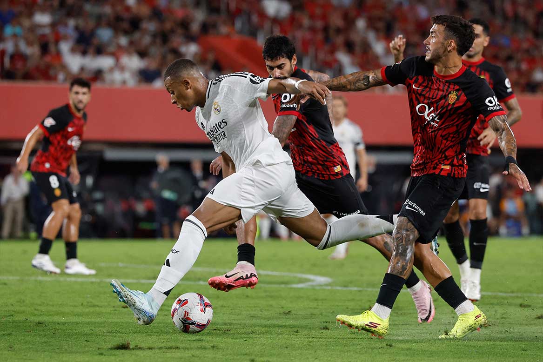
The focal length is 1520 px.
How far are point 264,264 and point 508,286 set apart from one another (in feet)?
22.0

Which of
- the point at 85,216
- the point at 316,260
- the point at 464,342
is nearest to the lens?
the point at 464,342

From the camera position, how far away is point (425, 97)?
11.3 metres

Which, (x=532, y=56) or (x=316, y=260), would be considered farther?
(x=532, y=56)

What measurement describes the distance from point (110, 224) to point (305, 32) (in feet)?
33.1

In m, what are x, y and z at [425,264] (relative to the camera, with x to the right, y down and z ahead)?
(1.19, 0.65, 11.70)

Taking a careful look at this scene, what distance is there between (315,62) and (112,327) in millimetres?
33878

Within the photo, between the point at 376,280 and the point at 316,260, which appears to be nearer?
the point at 376,280

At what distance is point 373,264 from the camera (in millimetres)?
24672

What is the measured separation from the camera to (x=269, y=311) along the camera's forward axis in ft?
45.4

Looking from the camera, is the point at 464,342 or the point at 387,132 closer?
the point at 464,342

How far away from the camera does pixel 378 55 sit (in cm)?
4862

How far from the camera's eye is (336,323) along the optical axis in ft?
40.8

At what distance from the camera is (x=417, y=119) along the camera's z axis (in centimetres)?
1154

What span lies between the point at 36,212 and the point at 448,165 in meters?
27.6

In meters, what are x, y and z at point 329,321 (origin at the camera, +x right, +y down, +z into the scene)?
(0.49, 1.18, 12.73)

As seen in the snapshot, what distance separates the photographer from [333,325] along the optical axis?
1225cm

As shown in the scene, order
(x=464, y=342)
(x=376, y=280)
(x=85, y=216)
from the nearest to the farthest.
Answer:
(x=464, y=342) → (x=376, y=280) → (x=85, y=216)

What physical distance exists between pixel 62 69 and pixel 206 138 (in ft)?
14.9

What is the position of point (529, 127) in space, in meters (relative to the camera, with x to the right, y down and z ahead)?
(7.82, -1.63, 45.97)

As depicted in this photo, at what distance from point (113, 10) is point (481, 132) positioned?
2740 centimetres

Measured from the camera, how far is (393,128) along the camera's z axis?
1714 inches

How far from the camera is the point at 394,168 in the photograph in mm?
46937
